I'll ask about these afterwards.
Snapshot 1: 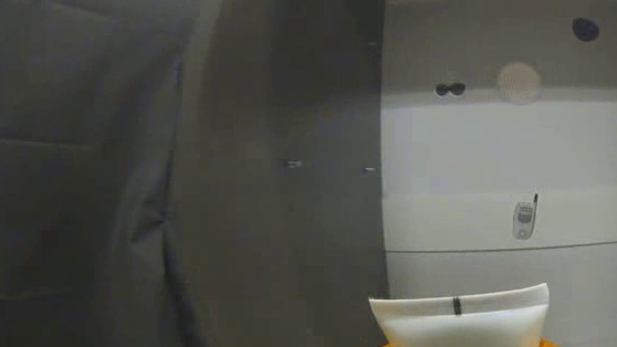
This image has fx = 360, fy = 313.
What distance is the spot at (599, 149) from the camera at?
about 30.6 cm
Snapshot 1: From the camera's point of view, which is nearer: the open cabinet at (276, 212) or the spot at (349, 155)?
the open cabinet at (276, 212)
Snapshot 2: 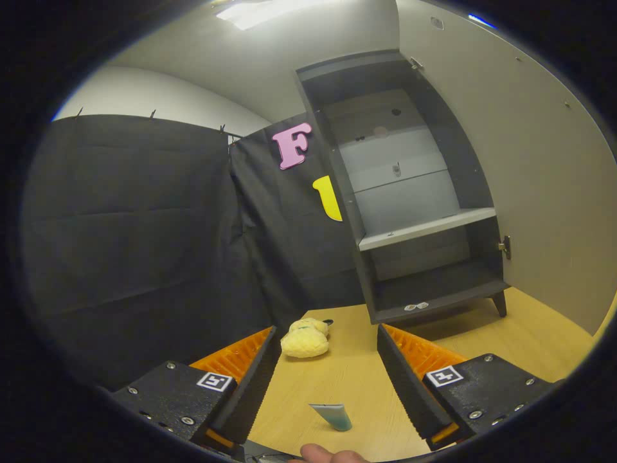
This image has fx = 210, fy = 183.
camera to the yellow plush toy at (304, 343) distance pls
about 46.0 cm
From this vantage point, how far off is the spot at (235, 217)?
about 107.3 cm
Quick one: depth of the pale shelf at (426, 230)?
about 37.5 cm
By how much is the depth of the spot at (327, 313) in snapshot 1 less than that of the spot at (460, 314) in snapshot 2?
17.4 cm
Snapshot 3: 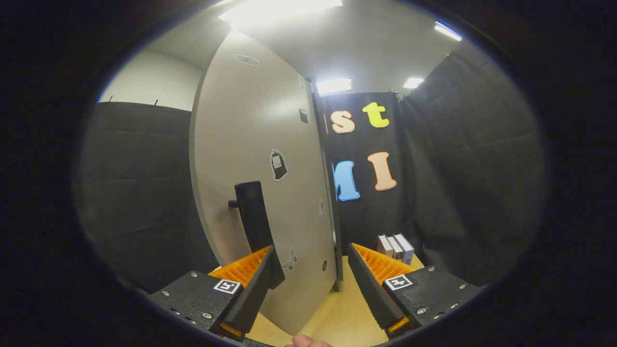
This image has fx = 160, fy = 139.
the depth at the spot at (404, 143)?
about 98.5 cm
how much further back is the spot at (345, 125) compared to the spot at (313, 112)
about 66.3 cm
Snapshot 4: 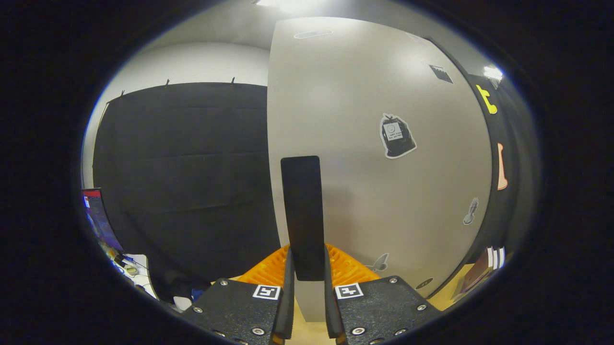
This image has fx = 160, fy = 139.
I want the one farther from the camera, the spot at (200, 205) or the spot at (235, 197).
the spot at (235, 197)
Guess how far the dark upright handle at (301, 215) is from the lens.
about 12.4 cm
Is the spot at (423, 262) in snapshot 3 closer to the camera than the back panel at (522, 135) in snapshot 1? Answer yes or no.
no
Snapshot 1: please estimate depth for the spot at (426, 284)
about 38.9 cm
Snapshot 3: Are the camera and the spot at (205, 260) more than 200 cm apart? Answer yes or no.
no
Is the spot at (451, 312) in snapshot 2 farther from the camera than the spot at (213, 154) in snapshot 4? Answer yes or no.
no
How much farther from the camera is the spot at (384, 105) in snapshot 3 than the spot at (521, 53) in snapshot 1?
68.7 cm
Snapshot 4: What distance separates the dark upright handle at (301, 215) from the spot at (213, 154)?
about 97.7 cm
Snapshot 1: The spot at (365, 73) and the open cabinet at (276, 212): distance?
about 22.9 cm
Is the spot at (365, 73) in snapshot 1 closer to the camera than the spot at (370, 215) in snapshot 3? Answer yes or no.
yes
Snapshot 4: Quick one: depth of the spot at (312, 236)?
about 12.6 cm
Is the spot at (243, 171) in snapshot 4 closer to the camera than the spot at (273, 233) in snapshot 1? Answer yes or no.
no
